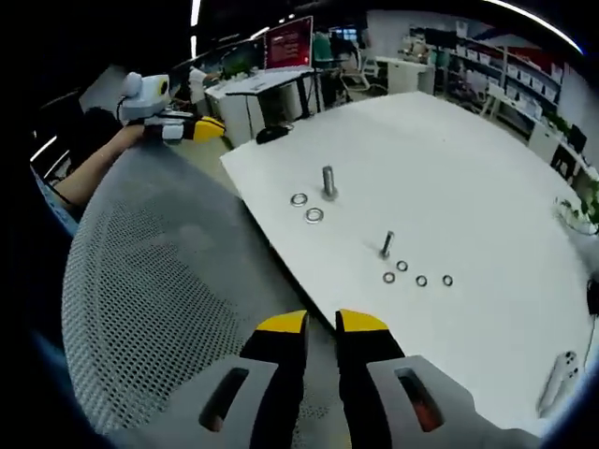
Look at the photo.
Operator: Is the point at (415, 150) less than 20 centimeters from the camera?
Robot: no
Operator: Compared with the point at (304, 152), is the point at (270, 236) closer to the camera?
Robot: yes
Operator: Please determine whether the point at (367, 236) is closer to the camera than the point at (436, 338).
Robot: no
Operator: How distant is the point at (367, 236) from the point at (436, 338), in cm? Answer in a sentence.
Robot: The actual distance between the point at (436, 338) and the point at (367, 236) is close to 20.2 centimeters.
Operator: depth from camera for the point at (274, 94)
I need it in cm. Answer in a sentence.
Robot: Measured from the camera, the point at (274, 94) is 202.5 centimeters away.
Operator: Please compute the straight-line distance between the point at (415, 150) and the point at (433, 340). I need it in cm. Reply in plain English.
Robot: Straight-line distance, the point at (415, 150) to the point at (433, 340): 47.4 centimeters.
